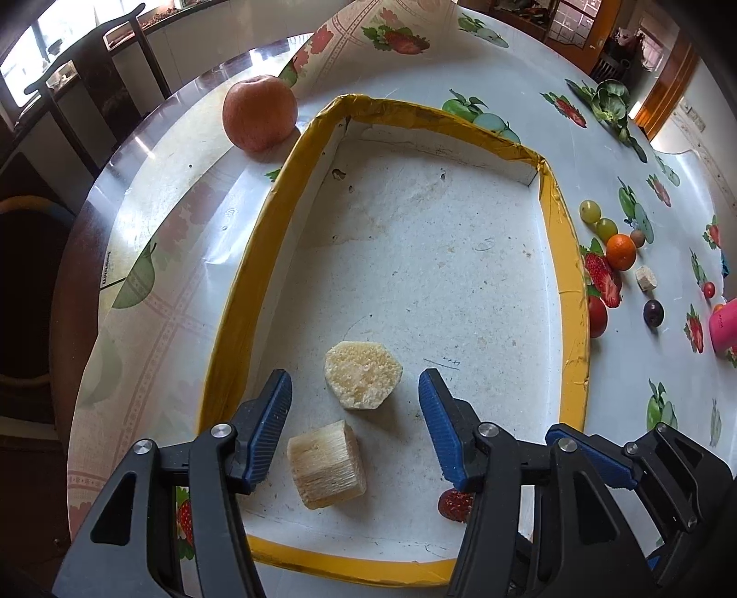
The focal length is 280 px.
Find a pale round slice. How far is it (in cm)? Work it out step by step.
Position in the image: (362, 372)
Edges: (324, 374), (401, 376)
Apparent size = sqrt((401 - 324)^2 + (376 - 374)^2) = 77 px
True size ≈ 3.4 cm
Depth = focal length * true size / apparent size = 280 * 3.4 / 77 = 12.4 cm
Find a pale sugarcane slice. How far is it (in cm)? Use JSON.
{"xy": [323, 457], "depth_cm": 10.7}
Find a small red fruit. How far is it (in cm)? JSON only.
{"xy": [597, 310], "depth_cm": 14.8}
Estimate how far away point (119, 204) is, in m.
0.243
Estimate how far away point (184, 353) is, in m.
0.156
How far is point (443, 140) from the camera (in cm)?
20.5
